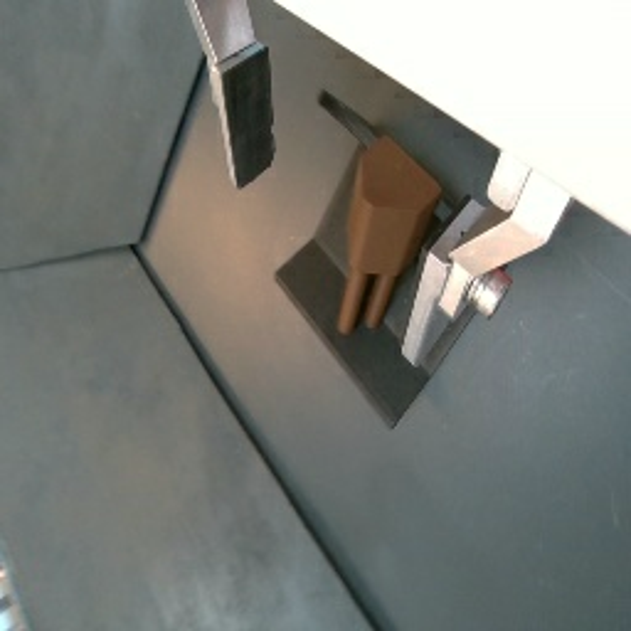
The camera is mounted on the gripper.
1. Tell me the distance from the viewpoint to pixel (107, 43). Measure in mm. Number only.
335
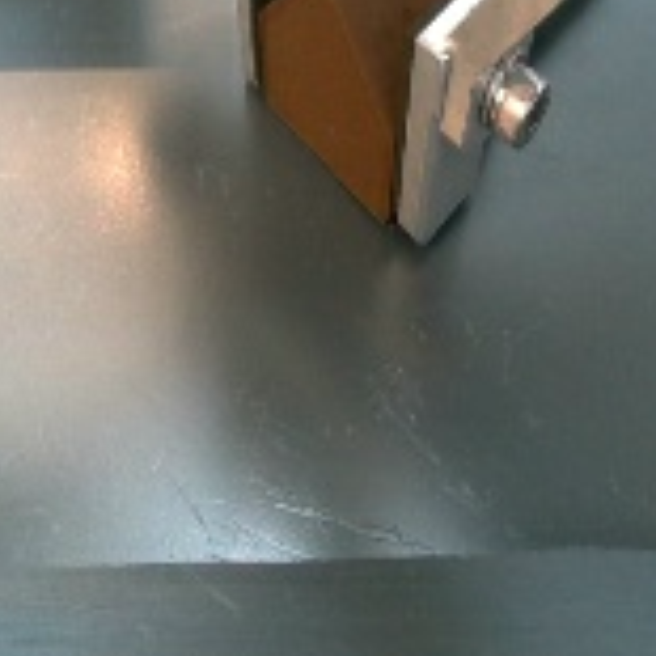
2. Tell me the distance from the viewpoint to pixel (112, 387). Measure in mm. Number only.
129
